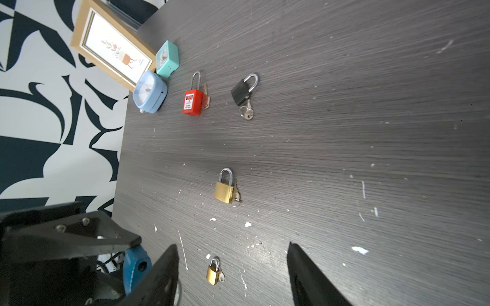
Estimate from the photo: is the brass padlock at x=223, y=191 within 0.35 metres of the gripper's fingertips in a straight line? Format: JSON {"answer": true}
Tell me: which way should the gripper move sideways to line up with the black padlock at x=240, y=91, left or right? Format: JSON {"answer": "right"}
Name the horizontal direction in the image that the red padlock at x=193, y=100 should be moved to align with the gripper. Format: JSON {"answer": "right"}
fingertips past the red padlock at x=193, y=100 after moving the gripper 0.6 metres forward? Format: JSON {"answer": true}
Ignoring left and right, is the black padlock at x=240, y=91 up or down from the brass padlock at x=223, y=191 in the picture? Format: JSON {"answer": "up"}
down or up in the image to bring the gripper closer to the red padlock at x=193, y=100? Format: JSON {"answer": "up"}
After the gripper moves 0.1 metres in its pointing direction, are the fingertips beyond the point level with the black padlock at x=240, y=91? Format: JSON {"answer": false}
